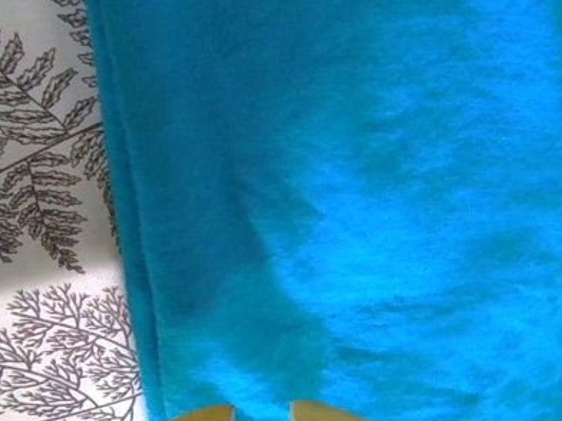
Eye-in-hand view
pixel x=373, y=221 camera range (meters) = 0.132
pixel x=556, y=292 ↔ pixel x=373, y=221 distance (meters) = 0.068
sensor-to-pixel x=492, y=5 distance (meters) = 0.125
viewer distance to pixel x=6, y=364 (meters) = 0.118
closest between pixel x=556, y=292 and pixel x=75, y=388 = pixel x=75, y=388
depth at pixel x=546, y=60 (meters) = 0.136
